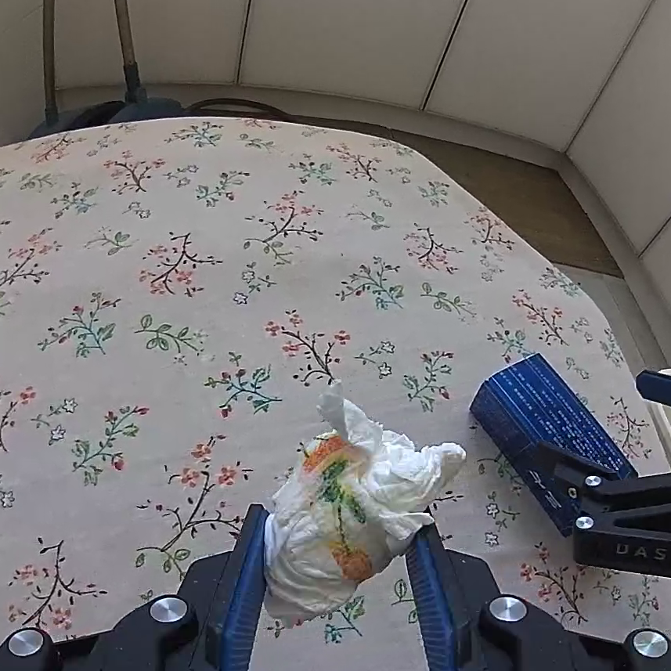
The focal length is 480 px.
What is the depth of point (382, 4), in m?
0.676
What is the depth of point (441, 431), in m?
0.291
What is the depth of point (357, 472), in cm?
10.7
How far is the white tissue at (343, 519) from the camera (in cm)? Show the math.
Actual size ~ 3.1 cm
Edges: (281, 488), (404, 549)
Apparent size = sqrt((404 - 281)**2 + (549 - 488)**2) = 137 px
Depth = focal length * actual size / apparent size = 480 * 3.1 / 137 = 10.9 cm
